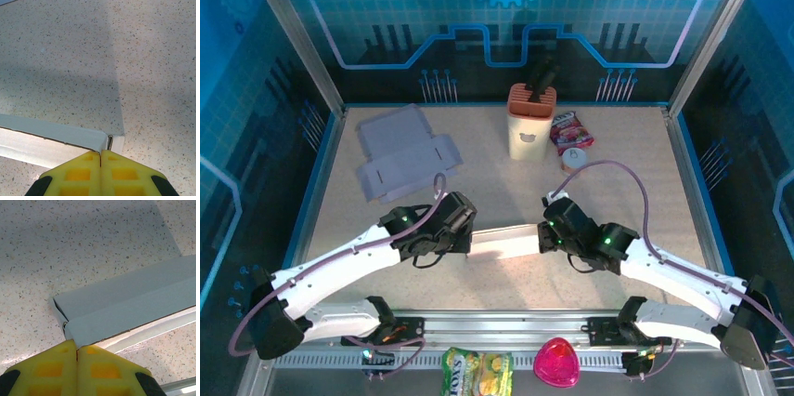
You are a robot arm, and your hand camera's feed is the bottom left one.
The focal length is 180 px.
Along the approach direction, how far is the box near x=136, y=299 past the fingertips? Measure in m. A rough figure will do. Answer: 0.04 m.
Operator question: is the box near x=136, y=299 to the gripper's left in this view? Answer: No.
